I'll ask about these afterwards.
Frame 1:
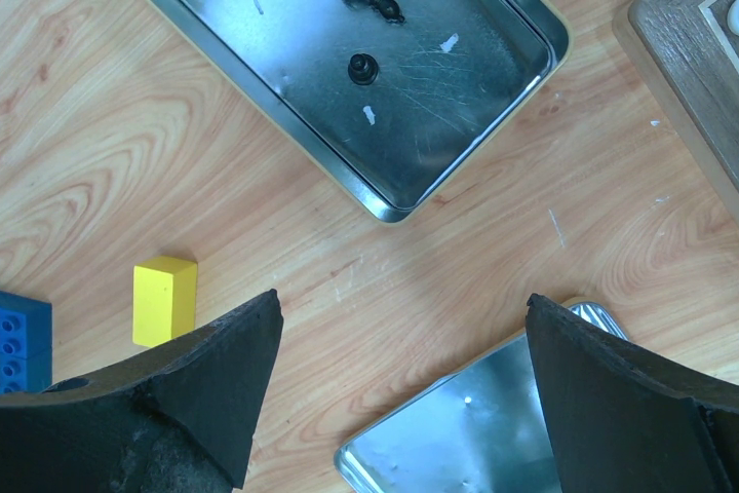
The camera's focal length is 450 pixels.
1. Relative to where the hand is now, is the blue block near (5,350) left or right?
Left.
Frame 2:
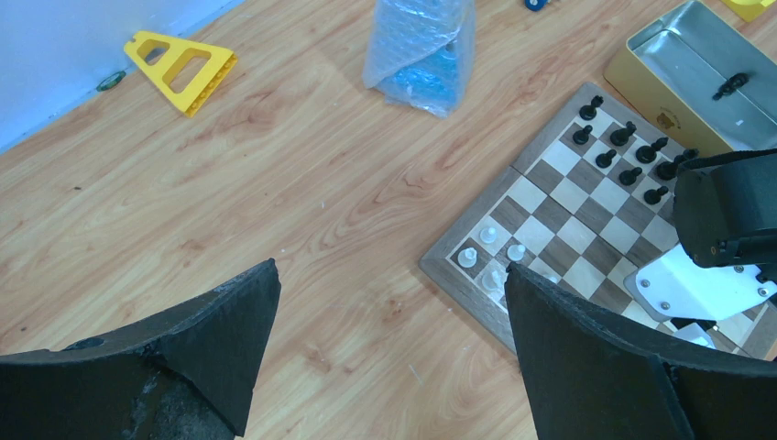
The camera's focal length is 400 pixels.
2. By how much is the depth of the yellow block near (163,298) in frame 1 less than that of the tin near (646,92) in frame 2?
7.0 in.
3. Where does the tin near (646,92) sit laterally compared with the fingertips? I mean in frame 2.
Right: 10.9 in.
